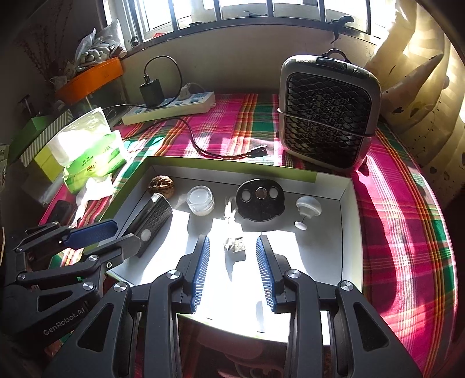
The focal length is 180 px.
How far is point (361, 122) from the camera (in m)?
0.131
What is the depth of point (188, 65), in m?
0.420
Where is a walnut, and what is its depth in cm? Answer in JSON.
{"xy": [161, 183], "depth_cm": 18.7}
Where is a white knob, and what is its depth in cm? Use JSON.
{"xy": [307, 207], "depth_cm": 15.1}
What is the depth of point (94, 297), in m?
0.061
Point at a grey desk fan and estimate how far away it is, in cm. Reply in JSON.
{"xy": [328, 112], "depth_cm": 14.8}
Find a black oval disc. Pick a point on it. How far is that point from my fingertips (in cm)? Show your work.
Where the fingertips would meet: at (232, 244), depth ≈ 12.9 cm
Black oval disc: at (259, 199), depth ≈ 16.5 cm
Ahead = object depth - fingertip depth = 16.5 - 12.9 = 3.6 cm
Right of the fingertips ≈ 2.6 cm
Down from the fingertips ≈ -3.2 cm
Distance = √(ahead² + right² + down²) = √(3.6² + 2.6² + (-3.2)²) = 5.5 cm
